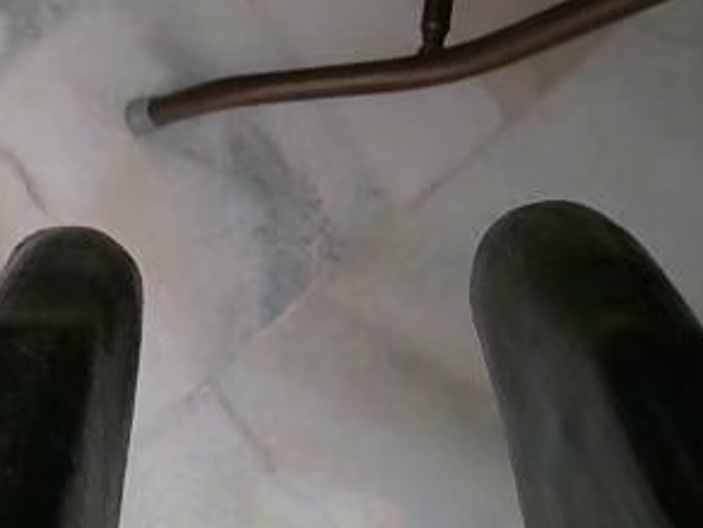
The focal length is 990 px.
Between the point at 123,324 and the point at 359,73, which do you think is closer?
the point at 123,324

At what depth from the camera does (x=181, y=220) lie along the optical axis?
70.1 cm

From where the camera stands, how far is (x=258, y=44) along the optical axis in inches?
28.94

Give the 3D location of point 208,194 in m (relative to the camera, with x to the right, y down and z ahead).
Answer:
(-0.105, -0.051, 0.707)

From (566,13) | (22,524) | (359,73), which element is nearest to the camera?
(22,524)

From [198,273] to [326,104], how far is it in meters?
0.159

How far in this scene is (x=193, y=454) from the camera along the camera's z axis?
2.194 feet

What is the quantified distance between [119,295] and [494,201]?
0.654 m

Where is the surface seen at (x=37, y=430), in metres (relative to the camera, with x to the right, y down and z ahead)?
(-0.021, 0.011, 0.065)

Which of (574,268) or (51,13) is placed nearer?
(574,268)

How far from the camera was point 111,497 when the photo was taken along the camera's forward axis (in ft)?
0.279

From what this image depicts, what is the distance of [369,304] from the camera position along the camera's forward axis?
70.4 cm

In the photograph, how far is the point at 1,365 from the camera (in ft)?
0.232

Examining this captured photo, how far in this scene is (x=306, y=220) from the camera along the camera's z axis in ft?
2.335

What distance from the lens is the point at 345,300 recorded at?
70.3cm

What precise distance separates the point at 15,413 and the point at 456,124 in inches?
27.20

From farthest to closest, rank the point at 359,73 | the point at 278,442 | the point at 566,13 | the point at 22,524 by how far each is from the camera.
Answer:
the point at 278,442, the point at 359,73, the point at 566,13, the point at 22,524

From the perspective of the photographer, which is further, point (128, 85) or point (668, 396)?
point (128, 85)

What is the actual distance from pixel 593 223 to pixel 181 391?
0.599 m

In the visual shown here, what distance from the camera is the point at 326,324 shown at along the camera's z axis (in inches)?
27.47

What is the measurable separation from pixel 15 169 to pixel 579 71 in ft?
1.408

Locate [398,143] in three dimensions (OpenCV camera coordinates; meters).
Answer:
(0.034, -0.090, 0.732)

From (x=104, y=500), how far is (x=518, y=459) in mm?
41
